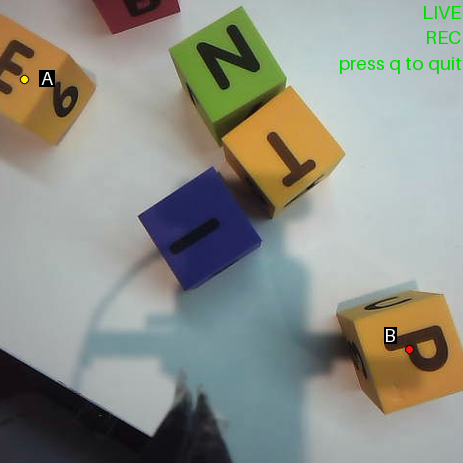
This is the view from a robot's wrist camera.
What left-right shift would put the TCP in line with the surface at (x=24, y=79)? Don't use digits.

left: one hundred sixteen millimetres

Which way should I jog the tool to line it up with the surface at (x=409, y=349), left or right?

right

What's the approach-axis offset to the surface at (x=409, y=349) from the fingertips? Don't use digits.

one hundred seven millimetres

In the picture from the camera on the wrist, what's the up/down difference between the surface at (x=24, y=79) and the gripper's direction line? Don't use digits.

up: twenty-three millimetres

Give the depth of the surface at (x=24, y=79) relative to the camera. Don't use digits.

two hundred fifty-six millimetres

